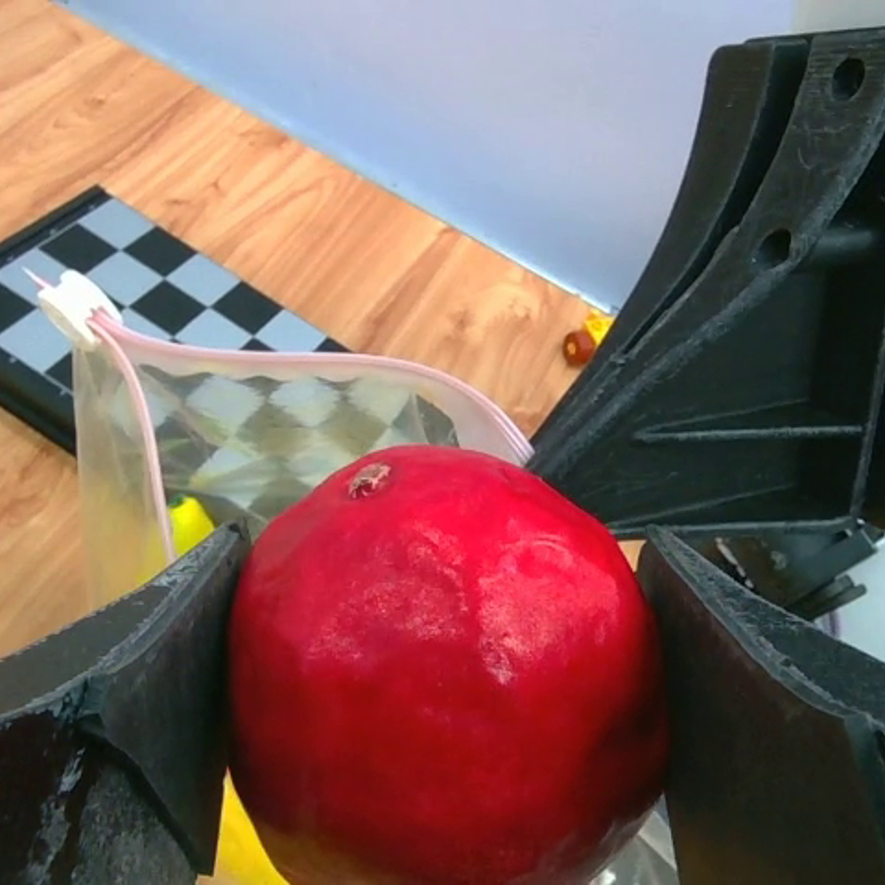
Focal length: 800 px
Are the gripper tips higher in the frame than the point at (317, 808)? Yep.
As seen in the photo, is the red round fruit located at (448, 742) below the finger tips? Yep.
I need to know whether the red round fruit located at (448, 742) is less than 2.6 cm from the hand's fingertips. Nope.
